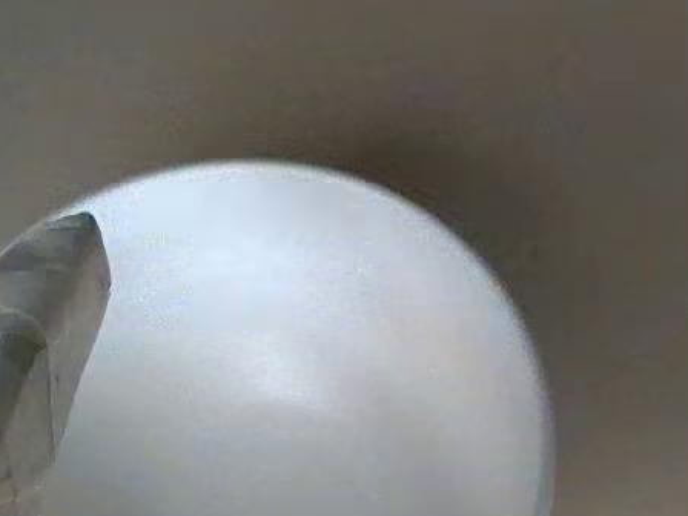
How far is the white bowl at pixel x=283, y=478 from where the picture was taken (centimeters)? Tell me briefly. Maybe 21.5 centimetres.
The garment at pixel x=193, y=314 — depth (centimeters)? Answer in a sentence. I can't see the garment here.
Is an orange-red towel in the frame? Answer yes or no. no
